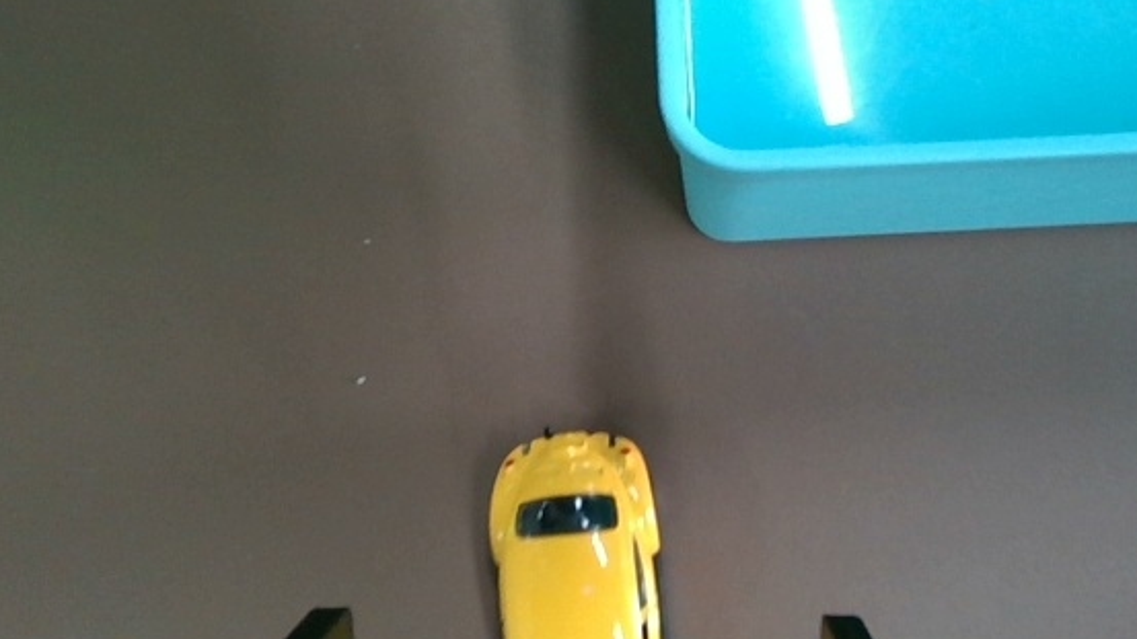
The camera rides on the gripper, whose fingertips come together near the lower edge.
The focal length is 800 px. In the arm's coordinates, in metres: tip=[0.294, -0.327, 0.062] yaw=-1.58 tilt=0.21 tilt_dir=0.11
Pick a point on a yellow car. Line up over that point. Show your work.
Yellow car: at (574, 533)
Spot straight below the gripper: (606, 589)
Offset right in the image ≈ -0.008 m
Offset up in the image ≈ 0.014 m
Image right, in the arm's axes = (cos(yaw), sin(yaw)) = (cos(-1.58), sin(-1.58)) = (-0.009, -1.000)
Image up, in the arm's axes = (-sin(yaw), cos(yaw)) = (1.000, -0.009)
Move = offset right × image right + offset up × image up = -0.008 × (-0.009, -1.000) + 0.014 × (1.000, -0.009) = (0.014, 0.008) m
Goal = tip + move = (0.294, -0.327) + (0.014, 0.008) = (0.308, -0.319) m
Length of the move = √(0.014² + 0.008²) = 0.016 m
Already lined up (within 0.02 m)? 0.016 < 0.02, so yes
